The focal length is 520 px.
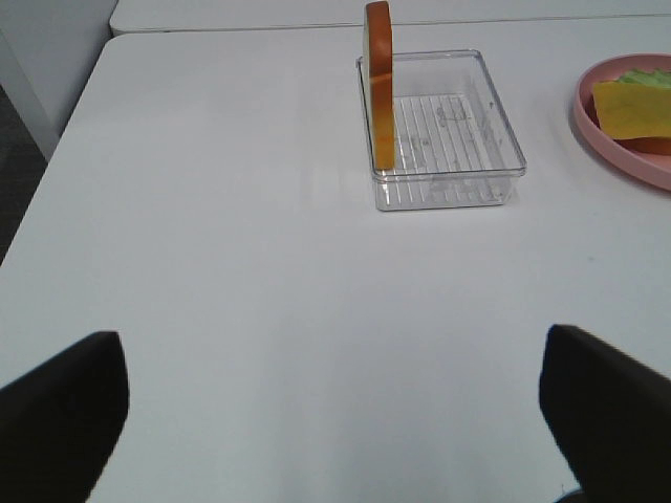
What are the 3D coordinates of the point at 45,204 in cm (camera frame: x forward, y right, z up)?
(49.3, -27.2, 2.2)

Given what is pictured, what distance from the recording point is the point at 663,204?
1.571ft

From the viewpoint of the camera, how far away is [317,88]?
23.91 inches

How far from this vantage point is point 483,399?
0.363 m

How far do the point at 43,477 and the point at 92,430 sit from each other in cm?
1.6

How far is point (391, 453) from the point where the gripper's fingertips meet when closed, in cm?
25.1

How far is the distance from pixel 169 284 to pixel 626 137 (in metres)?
0.442

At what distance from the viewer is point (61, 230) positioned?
1.549 ft

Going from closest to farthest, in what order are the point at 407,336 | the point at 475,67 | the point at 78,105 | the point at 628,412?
the point at 628,412 → the point at 407,336 → the point at 475,67 → the point at 78,105

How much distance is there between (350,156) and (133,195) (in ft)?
0.708

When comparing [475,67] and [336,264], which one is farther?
[475,67]

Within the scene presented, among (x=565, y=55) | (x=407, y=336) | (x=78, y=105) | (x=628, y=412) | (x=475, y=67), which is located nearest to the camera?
(x=628, y=412)

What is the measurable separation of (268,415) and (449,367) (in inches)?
5.25

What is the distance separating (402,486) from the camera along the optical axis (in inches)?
12.88

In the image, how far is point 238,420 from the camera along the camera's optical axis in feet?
1.170

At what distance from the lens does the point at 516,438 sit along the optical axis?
34.6 cm

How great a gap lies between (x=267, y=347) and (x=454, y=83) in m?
0.369

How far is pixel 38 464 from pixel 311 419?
28.5 cm

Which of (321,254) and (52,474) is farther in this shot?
(321,254)

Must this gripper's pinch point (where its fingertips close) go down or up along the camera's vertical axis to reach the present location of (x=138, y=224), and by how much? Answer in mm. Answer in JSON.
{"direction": "up", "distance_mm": 35}

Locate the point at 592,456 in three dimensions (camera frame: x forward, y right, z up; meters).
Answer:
(0.100, 0.050, -0.044)

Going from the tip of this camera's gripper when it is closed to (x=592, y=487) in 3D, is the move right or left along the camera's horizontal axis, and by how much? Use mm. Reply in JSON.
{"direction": "right", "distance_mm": 50}

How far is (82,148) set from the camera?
21.45 inches

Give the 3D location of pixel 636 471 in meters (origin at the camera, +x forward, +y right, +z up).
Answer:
(0.087, 0.051, -0.040)

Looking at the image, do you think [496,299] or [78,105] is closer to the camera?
[496,299]

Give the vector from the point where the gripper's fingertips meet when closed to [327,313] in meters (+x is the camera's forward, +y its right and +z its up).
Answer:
(0.289, -0.005, -0.036)

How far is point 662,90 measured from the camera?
52.6cm
